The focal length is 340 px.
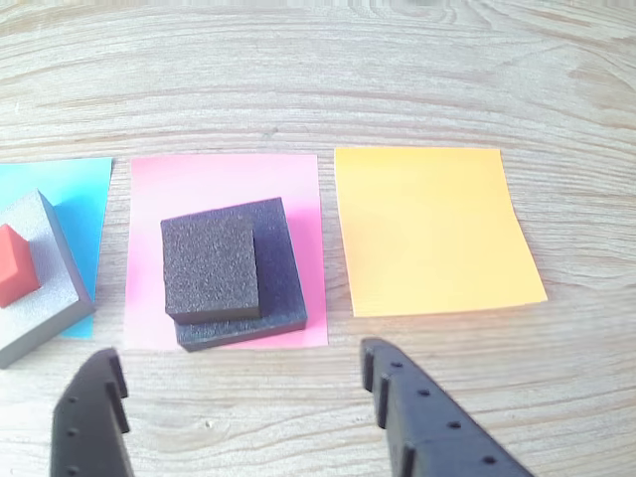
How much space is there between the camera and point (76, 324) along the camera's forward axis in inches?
10.76

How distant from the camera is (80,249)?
29.0cm

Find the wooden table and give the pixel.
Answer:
(318, 70)

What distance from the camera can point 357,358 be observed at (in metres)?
0.28
